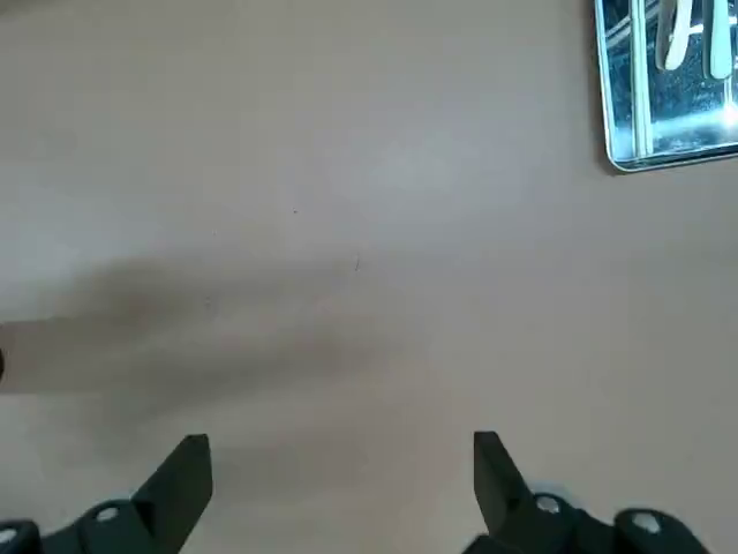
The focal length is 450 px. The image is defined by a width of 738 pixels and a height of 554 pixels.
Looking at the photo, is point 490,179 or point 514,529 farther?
point 490,179

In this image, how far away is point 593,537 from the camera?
93 millimetres

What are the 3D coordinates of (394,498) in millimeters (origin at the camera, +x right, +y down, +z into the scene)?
(32, 291, 590)

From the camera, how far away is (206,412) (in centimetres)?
57.7

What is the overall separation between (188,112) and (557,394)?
57.2 centimetres

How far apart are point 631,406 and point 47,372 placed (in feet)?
2.47

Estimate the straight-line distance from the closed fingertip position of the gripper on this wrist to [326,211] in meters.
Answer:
0.41

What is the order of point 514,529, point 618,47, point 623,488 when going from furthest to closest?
point 623,488, point 618,47, point 514,529

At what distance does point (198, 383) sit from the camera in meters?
0.57

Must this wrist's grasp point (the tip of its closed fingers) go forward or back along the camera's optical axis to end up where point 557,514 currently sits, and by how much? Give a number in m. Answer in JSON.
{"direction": "back", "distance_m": 0.064}

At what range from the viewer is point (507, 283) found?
1.801 ft

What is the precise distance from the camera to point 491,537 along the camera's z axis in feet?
0.27

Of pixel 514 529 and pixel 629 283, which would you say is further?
pixel 629 283

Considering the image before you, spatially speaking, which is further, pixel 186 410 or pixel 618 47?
pixel 186 410

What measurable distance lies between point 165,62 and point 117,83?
63 millimetres

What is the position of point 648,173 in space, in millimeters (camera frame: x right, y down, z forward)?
(332, -126, 529)

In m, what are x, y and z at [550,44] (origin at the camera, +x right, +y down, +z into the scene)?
(0.207, -0.270, 0.510)

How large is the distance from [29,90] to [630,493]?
0.90 metres

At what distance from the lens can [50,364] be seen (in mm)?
571

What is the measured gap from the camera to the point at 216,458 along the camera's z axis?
58.6 centimetres

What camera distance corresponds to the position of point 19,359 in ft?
1.87

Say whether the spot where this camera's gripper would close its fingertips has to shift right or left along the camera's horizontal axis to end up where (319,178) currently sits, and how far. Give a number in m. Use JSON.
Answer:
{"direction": "left", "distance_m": 0.052}

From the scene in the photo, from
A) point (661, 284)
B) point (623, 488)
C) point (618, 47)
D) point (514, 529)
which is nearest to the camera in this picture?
point (514, 529)

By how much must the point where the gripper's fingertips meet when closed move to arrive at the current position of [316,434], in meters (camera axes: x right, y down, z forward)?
(-0.062, 0.148, 0.424)

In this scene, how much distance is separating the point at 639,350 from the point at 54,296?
740mm

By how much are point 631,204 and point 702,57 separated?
18.1 cm

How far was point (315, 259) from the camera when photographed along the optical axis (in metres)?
0.55
